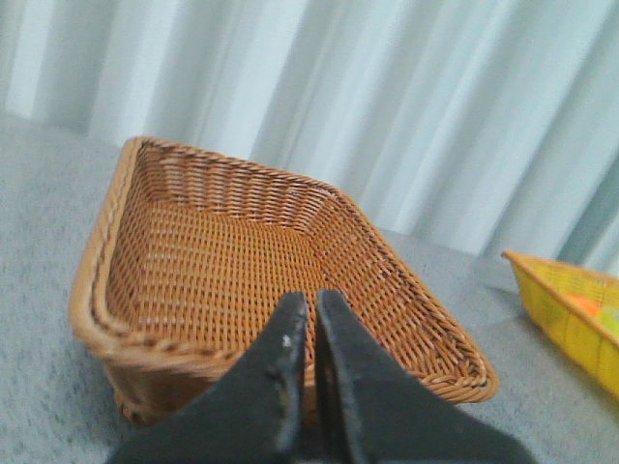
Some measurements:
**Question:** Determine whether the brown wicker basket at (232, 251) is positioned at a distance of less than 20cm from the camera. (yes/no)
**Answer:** No

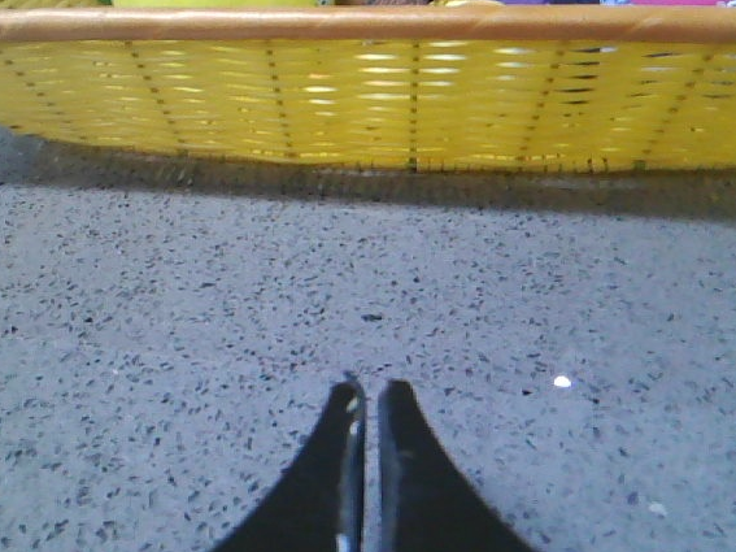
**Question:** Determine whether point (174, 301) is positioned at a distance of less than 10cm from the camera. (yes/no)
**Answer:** No

